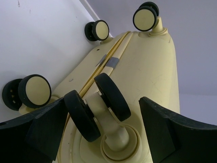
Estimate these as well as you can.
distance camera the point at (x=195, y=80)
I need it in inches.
29.3

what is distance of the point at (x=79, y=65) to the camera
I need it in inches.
13.0

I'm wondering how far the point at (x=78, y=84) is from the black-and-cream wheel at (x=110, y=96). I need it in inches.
5.7

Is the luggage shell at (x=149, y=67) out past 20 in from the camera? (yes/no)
No

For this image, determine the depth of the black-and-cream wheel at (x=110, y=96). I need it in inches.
4.6

